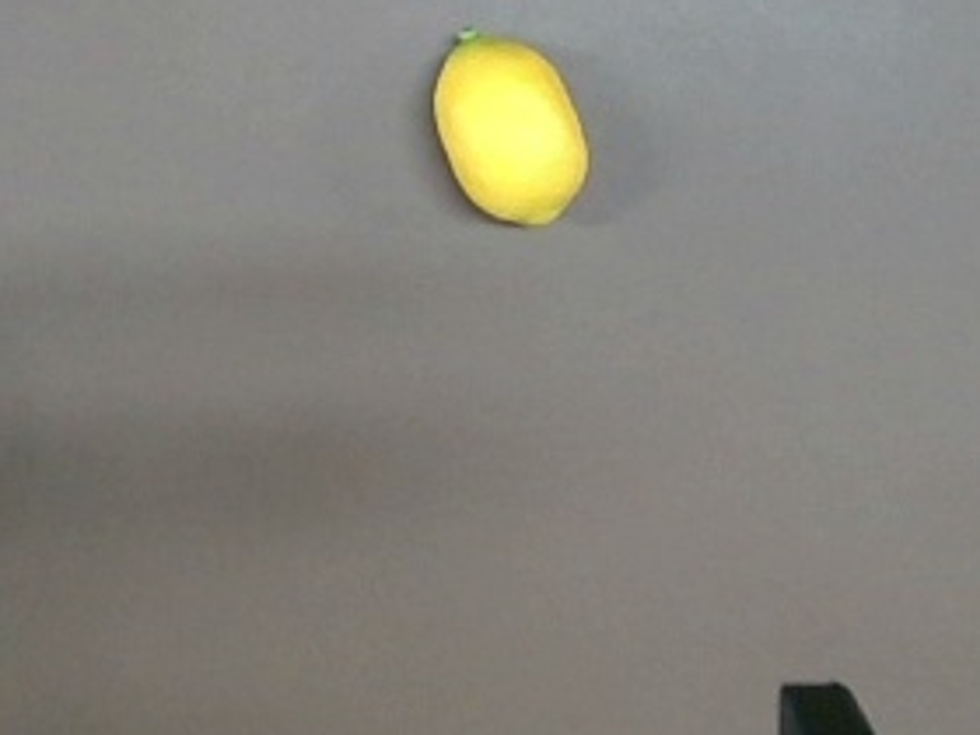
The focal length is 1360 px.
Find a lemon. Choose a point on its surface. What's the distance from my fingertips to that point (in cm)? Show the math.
Where the fingertips would meet: at (384, 705), depth ≈ 16.4 cm
Lemon: at (509, 120), depth ≈ 57.7 cm
Ahead = object depth − fingertip depth = 57.7 − 16.4 = 41.3 cm
Right of the fingertips ≈ 2.6 cm
Down from the fingertips ≈ -9.9 cm
Distance = √(ahead² + right² + down²) = √(41.3² + 2.6² + (-9.9)²) = 42.5 cm
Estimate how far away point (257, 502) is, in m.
0.662
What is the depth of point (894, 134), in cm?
64.0
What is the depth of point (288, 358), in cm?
65.4
